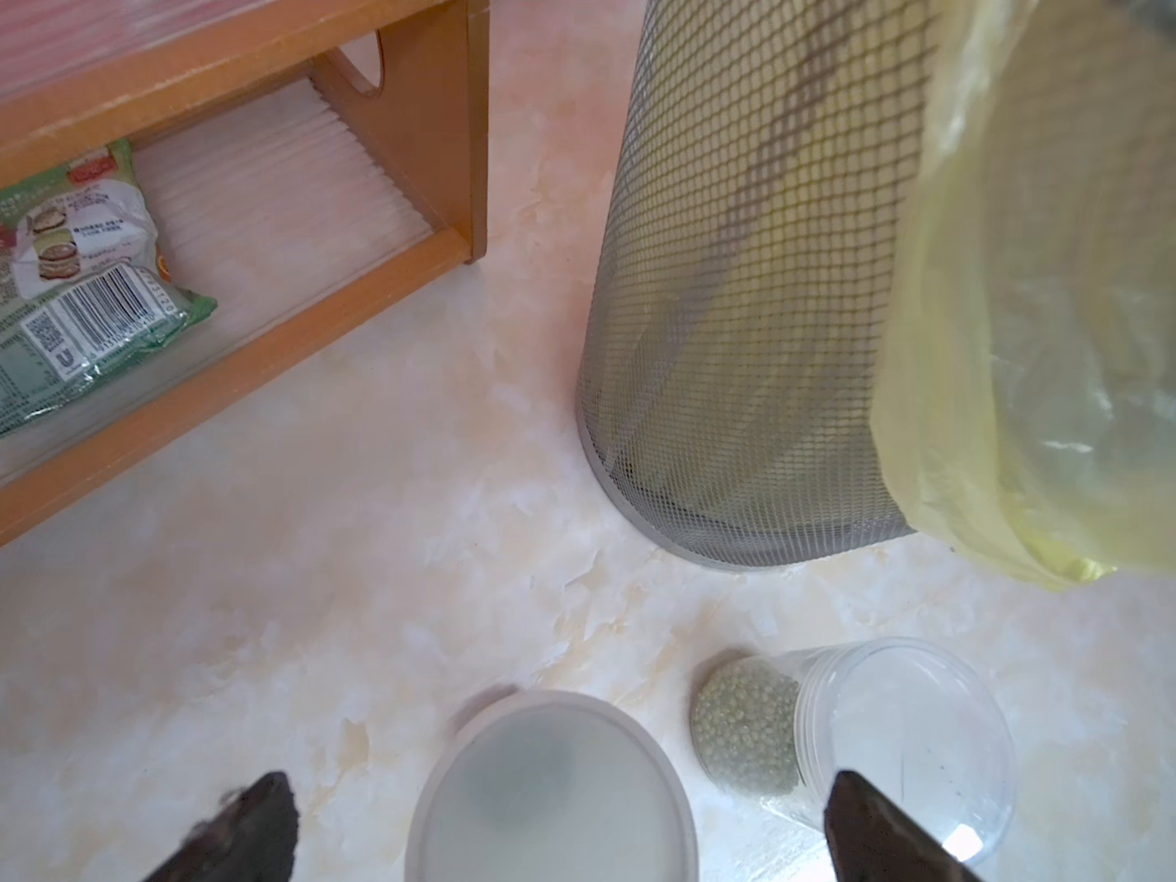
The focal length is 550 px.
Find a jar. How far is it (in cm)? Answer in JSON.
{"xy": [884, 709], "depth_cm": 17.7}
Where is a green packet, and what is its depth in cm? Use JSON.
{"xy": [43, 297], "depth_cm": 25.7}
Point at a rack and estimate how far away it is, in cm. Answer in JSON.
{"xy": [312, 190], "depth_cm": 34.8}
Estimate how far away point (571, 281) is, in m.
0.357
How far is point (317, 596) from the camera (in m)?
0.278
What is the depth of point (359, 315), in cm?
30.5
